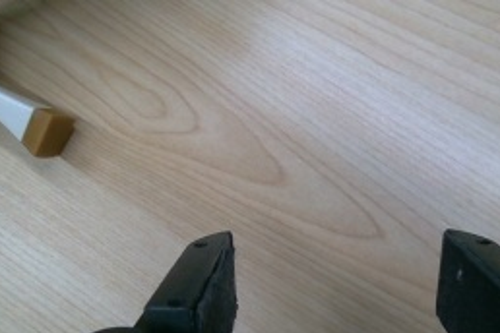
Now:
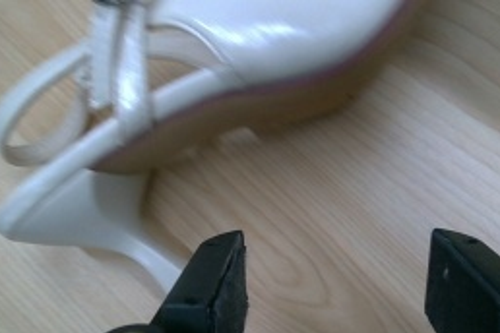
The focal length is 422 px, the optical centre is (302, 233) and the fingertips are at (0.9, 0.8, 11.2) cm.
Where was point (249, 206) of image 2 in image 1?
[105, 47]
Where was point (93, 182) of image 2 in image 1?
out of view
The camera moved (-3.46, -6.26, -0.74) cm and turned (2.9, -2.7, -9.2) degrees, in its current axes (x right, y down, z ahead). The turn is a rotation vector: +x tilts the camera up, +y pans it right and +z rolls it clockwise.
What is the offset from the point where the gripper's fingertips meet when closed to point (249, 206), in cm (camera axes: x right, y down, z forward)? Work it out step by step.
Same point in image 1: (105, 47)
Lens distortion: small
With the camera's turn undone = (105, 47) rotated by (-2.9, 2.7, 9.2) degrees = (162, 49)
Parallax in y = 49 - 206 = -157 px
Pixels from centre = 49 - 233 = -184 px
Depth = (focal length * move down - pixels from centre * move ahead) / parallax = (422 * (-6.26) - (-184) * (-0.74)) / (-157) = (-2641.72 - 136.16) / (-157) = -2777.88 / (-157) = 17.7 cm
Right of the camera = (x - centre x) * depth / focal length = (249 - 302) * 17.7 / 422 = -2.2 cm
Down from the camera = (y - centre y) * depth / focal length = (206 - 233) * 17.7 / 422 = -1.1 cm
From the fingertips = (right, down, depth) - fingertips = (-2.2, -1.1, 17.7) - (0.9, 0.8, 11.2) = (-3.1, -1.9, 6.5) cm
Would the fingertips close on that exact spot? no
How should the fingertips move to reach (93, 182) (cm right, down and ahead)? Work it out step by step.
Same point in image 1: out of view, so can't triangulate
Depth by eye ~ 13.2 cm
Right of the camera = (x - centre x) * depth / focal length = (93 - 302) * 13.2 / 422 = -6.5 cm
Down from the camera = (y - centre y) * depth / focal length = (182 - 233) * 13.2 / 422 = -1.6 cm
From the fingertips = (right, down, depth) - fingertips = (-6.5, -1.6, 13.2) - (0.9, 0.8, 11.2) = (-7.4, -2.4, 2.0) cm
Would the fingertips close on that exact spot? no
